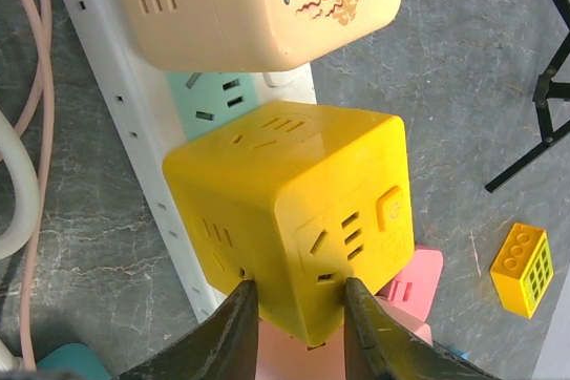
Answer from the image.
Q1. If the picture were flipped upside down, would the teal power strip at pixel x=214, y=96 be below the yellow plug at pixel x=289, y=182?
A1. yes

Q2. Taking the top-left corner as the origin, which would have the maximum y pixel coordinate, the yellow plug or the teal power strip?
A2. the yellow plug

